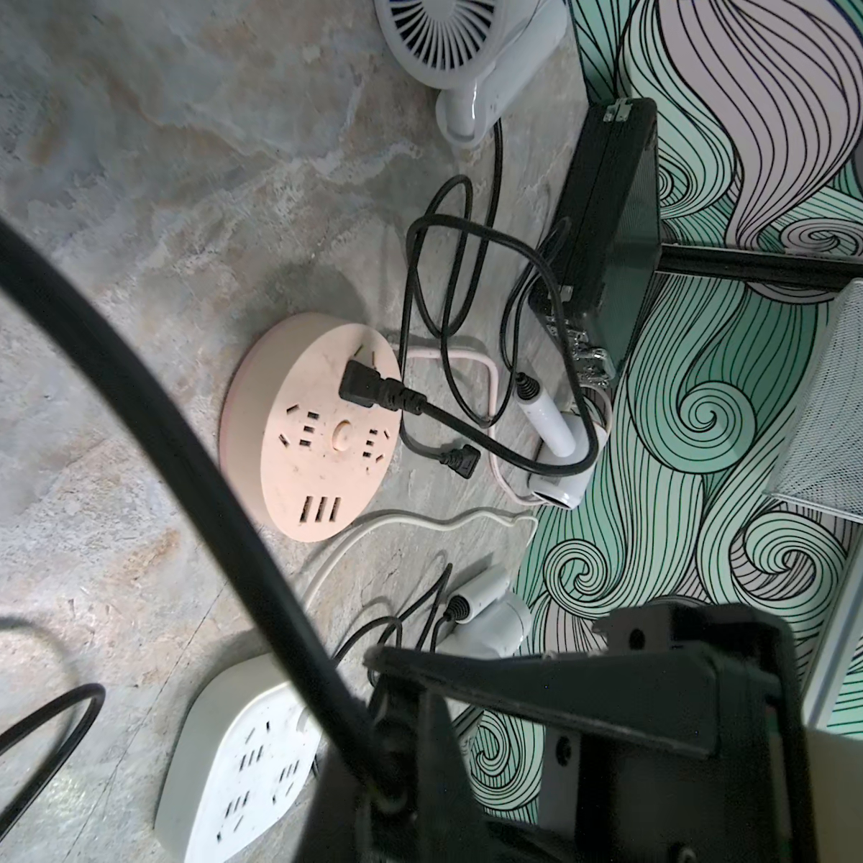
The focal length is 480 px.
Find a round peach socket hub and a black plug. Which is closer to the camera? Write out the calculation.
Round peach socket hub: pixel (308, 447), depth ≈ 22.9 cm
Black plug: pixel (461, 459), depth ≈ 42.9 cm
Comparison: 22.9 < 42.9
Closer to the camera: round peach socket hub
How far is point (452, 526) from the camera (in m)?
0.477
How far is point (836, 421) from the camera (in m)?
0.614
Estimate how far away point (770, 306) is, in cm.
71.0
